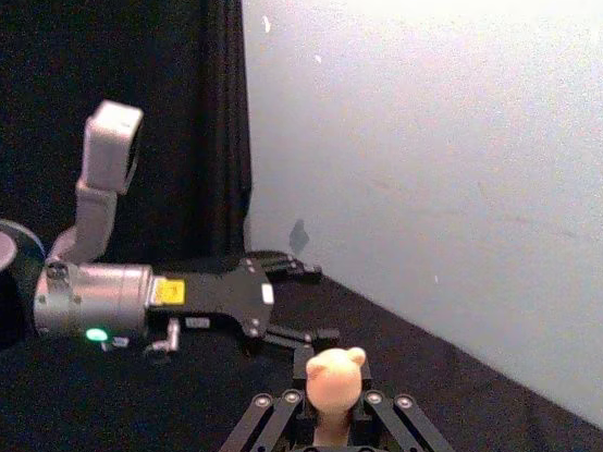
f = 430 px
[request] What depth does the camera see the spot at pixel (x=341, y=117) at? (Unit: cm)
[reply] 69 cm.
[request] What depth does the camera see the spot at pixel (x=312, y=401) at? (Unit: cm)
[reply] 13 cm.
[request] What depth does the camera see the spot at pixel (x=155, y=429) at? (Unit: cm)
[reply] 38 cm.
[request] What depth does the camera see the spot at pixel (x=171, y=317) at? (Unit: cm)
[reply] 33 cm.
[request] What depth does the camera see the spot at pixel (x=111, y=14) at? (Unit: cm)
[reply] 84 cm.
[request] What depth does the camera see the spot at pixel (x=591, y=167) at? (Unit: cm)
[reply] 39 cm.
